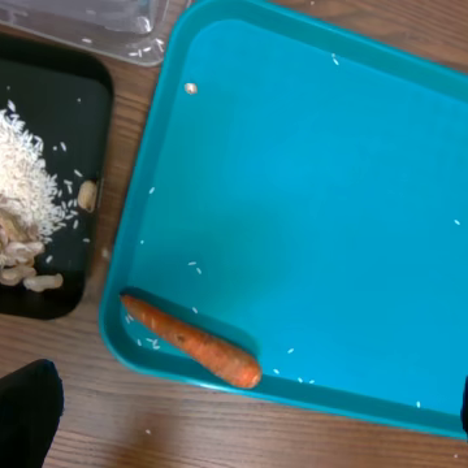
**Question:** Comparing the black tray at column 42, row 76 with the carrot at column 232, row 364, which one lies farther from the fingertips of the gripper?
**Answer:** black tray

**Question:** Which way along the image's horizontal axis does the teal tray at column 382, row 199 need to go to meet the carrot at column 232, row 364? Reply with left or right.
**Answer:** left

**Question:** Measured from the teal tray at column 382, row 199, is the black tray at column 42, row 76 up or down in the camera frame?
**Answer:** up

